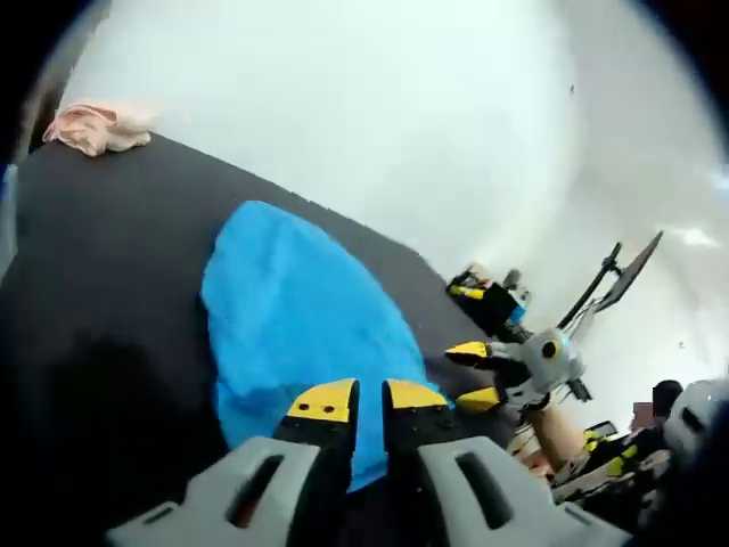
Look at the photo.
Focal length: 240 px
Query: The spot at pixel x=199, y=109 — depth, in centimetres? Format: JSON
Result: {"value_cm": 32}
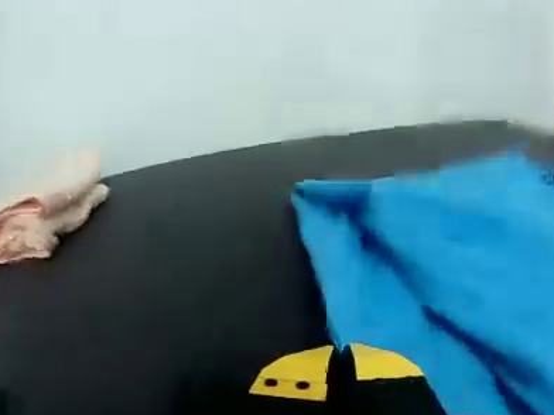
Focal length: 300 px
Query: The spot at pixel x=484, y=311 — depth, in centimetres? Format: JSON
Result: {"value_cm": 13}
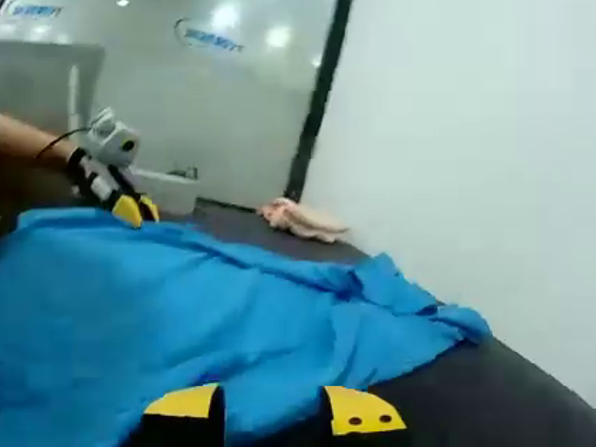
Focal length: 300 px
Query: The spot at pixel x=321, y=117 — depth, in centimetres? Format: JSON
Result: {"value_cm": 103}
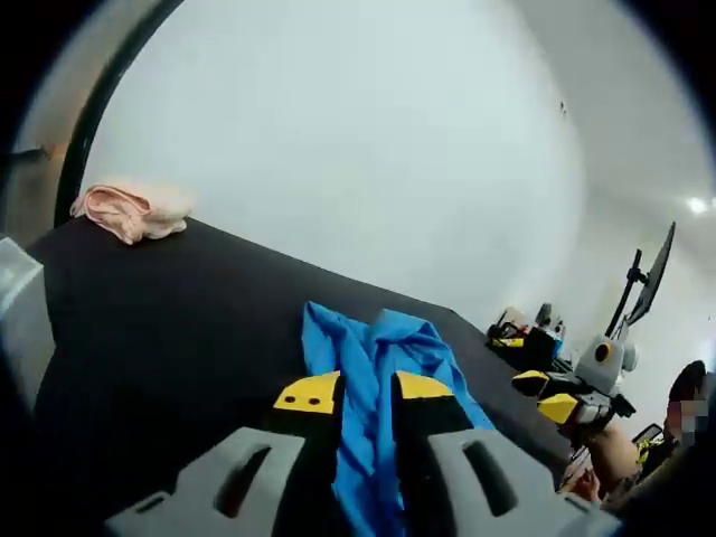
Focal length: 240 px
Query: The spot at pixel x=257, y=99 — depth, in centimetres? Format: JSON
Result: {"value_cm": 37}
